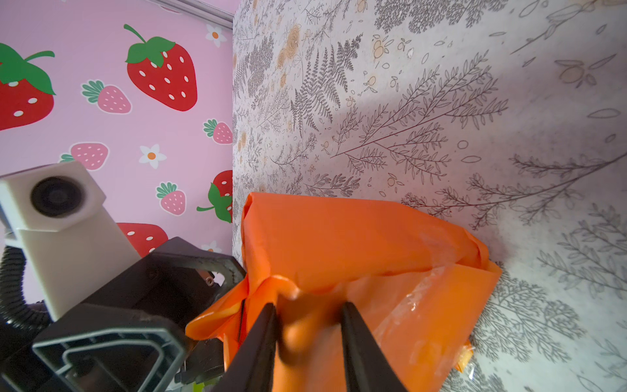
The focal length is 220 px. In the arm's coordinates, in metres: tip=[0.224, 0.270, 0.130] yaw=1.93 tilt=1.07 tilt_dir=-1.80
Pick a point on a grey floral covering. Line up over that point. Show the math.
Grey floral covering: at (441, 102)
Spot straight below the gripper: (451, 271)
Offset right in the image ≈ -0.002 m
Offset up in the image ≈ 0.118 m
Image right, in the arm's axes = (cos(yaw), sin(yaw)) = (cos(1.93), sin(1.93)) = (-0.352, 0.936)
Image up, in the arm's axes = (-sin(yaw), cos(yaw)) = (-0.936, -0.352)
Move = offset right · image right + offset up · image up = -0.002 · (-0.352, 0.936) + 0.118 · (-0.936, -0.352) = (-0.110, -0.043) m
Target = tip + move = (0.224, 0.270) + (-0.110, -0.043) = (0.114, 0.227) m
Distance to move = √((-0.110)² + (-0.043)²) = 0.118 m
Lined up to begin with (within 0.02 m)? 0.118 ≥ 0.02, so no
